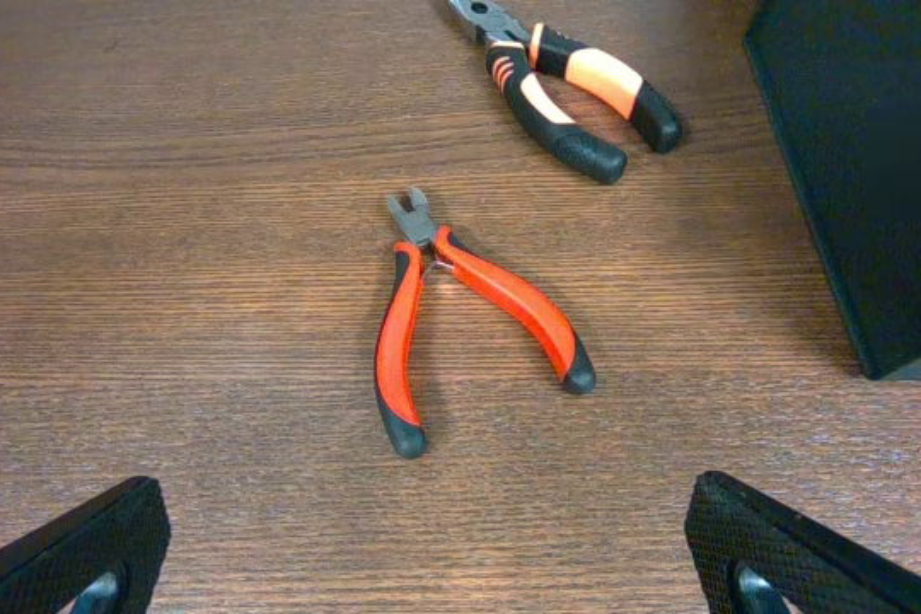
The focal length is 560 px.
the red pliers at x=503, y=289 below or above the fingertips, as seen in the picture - Above.
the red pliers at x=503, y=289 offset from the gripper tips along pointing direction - 114 millimetres.
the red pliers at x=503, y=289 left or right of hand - Right.
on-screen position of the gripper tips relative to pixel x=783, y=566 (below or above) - Above.
